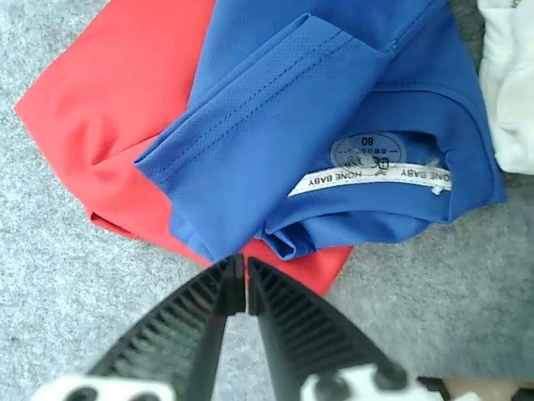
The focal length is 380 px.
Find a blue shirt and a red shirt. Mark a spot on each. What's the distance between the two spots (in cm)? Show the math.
Blue shirt: at (334, 83), depth ≈ 16.7 cm
Red shirt: at (100, 126), depth ≈ 20.1 cm
Offset in the image plane ≈ 11.9 cm
Depth offset = 20.1 − 16.7 = 3.4 cm
Total distance = √(offset in the image plane² + depth offset²) = √(11.9² + 3.4²) = 12.4 cm
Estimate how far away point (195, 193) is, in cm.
18.1
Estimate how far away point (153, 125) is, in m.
0.192
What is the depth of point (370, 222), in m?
0.197
